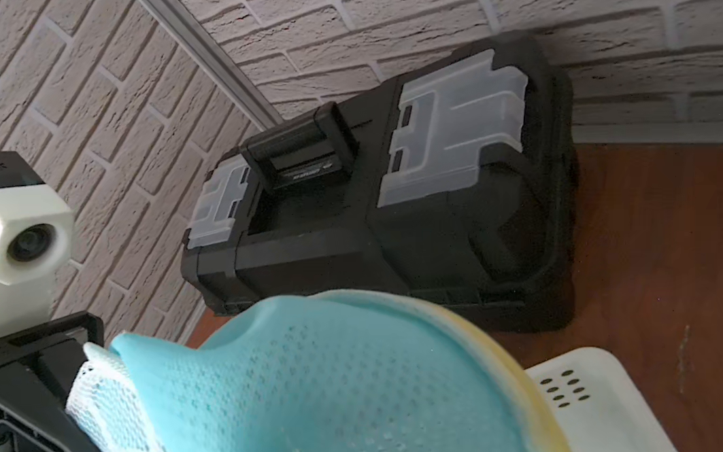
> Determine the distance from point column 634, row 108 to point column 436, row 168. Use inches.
About 10.3 inches, straight-line.
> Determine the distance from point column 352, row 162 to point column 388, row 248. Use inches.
About 3.9 inches, straight-line.
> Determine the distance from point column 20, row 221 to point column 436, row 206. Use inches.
About 11.0 inches, straight-line.
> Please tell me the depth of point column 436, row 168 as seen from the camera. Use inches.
15.1 inches.
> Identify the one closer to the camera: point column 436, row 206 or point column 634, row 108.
Point column 436, row 206 is closest.
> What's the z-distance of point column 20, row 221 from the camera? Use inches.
6.0 inches from the camera.
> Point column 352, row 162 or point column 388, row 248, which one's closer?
Pretty sure it's point column 388, row 248.
